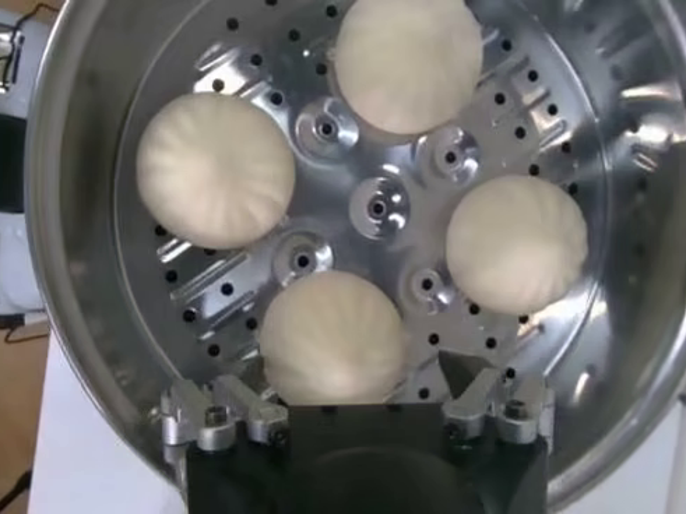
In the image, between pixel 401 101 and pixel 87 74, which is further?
pixel 401 101

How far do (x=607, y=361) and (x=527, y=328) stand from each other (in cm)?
4.5

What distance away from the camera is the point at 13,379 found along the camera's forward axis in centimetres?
108.2

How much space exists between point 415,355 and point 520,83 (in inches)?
6.68

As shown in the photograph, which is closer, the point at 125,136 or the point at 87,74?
the point at 87,74

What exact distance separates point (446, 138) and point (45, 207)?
200mm

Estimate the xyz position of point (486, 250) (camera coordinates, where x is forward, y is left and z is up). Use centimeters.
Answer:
(22.6, -7.1, 0.3)

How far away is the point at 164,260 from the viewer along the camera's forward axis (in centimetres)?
24.6

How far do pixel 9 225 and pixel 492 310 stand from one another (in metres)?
0.909

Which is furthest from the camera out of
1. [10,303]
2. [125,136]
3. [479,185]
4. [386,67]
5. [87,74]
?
[10,303]

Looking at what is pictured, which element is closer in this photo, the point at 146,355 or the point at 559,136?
the point at 146,355

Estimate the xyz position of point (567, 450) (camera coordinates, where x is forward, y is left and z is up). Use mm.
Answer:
(208, -103, -89)

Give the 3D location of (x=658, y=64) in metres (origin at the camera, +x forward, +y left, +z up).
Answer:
(0.216, -0.148, 0.090)

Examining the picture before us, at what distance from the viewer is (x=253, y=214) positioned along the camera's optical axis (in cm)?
21.3

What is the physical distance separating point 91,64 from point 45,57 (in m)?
0.020

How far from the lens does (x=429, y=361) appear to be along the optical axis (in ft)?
0.867

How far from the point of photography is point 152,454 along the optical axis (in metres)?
0.205

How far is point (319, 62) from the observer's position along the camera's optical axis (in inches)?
10.04

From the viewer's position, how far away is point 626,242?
249 millimetres

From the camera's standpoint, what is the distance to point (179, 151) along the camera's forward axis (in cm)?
20.1

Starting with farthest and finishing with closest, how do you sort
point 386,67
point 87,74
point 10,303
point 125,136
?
point 10,303, point 125,136, point 386,67, point 87,74

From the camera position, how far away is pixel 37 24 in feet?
2.852

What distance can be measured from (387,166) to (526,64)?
0.103 metres
